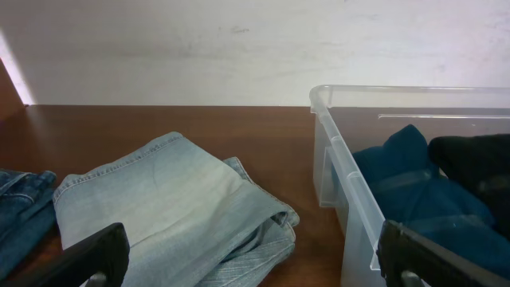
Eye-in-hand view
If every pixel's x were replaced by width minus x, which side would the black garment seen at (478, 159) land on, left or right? left
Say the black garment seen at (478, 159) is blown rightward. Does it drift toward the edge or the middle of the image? the edge
